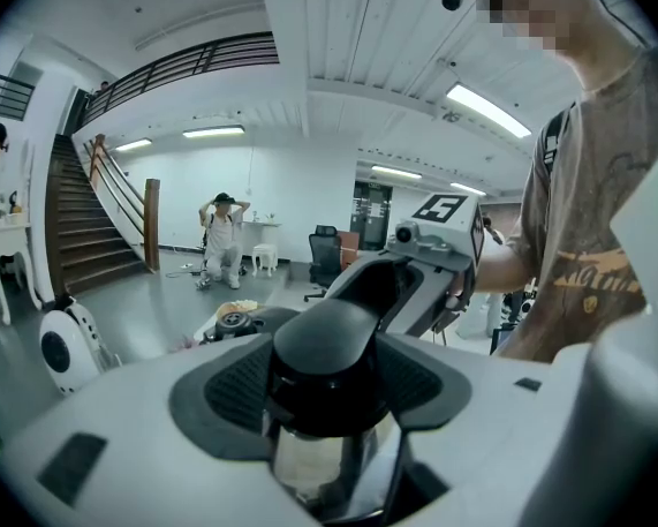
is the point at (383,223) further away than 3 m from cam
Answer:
Yep
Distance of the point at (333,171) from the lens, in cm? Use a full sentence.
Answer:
The point at (333,171) appears at a camera distance of 291.4 cm.
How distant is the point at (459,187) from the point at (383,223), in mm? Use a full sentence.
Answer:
The straight-line distance between the point at (383,223) and the point at (459,187) is 2652 mm.
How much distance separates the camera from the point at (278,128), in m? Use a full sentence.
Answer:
The point at (278,128) sits 2.596 m from the camera.
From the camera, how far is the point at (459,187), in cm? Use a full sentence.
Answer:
In camera coordinates, the point at (459,187) has a depth of 375.0 cm.
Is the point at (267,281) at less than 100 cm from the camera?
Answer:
Nope
